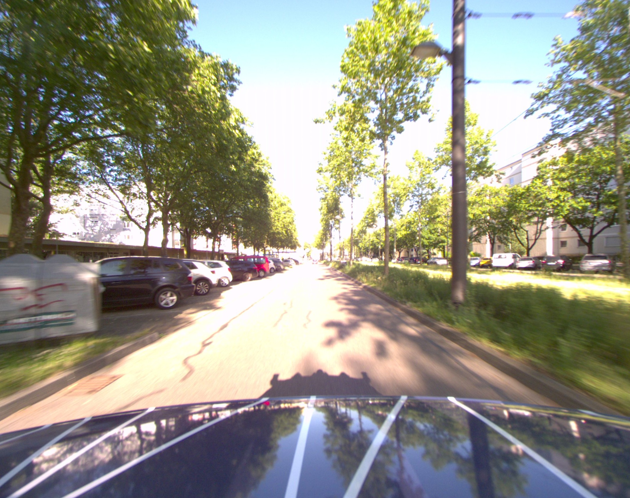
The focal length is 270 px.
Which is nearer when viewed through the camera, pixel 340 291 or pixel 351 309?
pixel 351 309

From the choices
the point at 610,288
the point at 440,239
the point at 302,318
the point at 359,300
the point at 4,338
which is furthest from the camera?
the point at 440,239

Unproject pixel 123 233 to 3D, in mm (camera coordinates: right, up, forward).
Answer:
(-43295, 3514, 60788)

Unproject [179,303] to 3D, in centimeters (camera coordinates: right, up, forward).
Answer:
(-473, -192, 928)

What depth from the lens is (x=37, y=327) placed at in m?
4.17

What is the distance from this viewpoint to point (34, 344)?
4.11m

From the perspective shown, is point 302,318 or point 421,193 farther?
point 421,193

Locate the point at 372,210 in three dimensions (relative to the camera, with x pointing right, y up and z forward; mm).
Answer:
(13774, 9281, 65421)

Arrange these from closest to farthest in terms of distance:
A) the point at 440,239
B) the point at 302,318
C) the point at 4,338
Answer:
the point at 4,338
the point at 302,318
the point at 440,239

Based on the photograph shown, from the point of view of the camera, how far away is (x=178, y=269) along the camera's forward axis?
28.0 feet

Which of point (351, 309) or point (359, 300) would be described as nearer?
point (351, 309)

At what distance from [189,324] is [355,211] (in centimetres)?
2142

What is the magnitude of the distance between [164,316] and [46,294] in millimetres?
3802

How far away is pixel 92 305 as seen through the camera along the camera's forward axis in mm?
4698

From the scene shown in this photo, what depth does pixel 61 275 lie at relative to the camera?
4523mm

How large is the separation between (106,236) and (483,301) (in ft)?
245

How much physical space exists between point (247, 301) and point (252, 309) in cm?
189

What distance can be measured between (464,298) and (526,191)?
110 ft

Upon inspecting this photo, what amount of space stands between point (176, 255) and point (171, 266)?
55383 mm

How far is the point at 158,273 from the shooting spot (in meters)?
8.07

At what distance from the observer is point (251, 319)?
746 cm

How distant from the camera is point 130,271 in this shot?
25.2 ft

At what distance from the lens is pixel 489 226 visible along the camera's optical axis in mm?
42575
